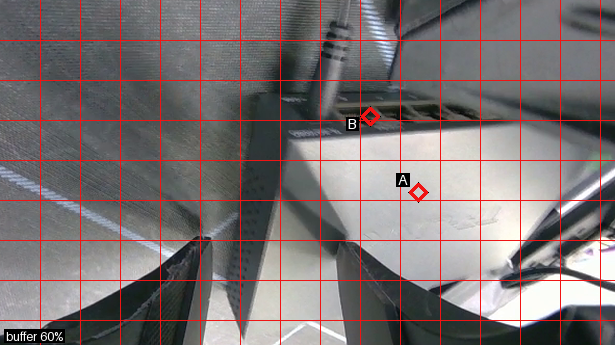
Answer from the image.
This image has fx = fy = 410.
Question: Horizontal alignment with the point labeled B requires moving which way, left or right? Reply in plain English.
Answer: Hmm, right.

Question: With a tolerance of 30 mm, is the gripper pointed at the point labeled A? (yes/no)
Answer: No

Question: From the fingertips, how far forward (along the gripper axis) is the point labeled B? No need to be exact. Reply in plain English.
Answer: 16 mm.

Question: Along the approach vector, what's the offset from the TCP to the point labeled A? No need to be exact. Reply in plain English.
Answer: 11 mm from the fingertips.

